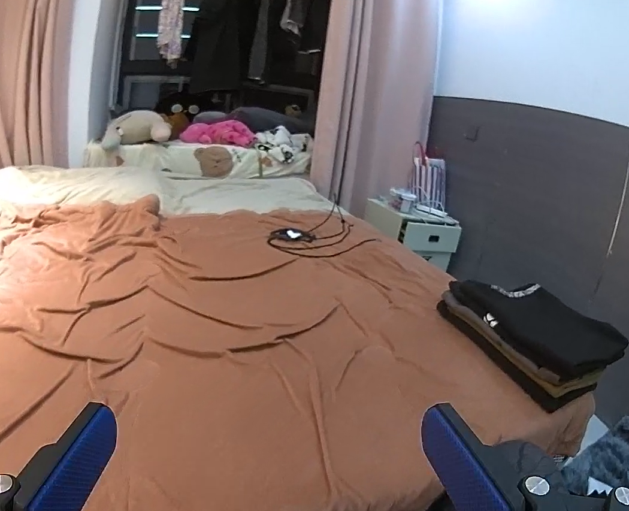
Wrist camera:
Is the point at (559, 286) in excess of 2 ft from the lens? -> yes
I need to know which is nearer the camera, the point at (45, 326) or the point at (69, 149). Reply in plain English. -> Pretty sure it's the point at (45, 326).
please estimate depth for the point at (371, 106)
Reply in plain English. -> It's 6.0 ft away.
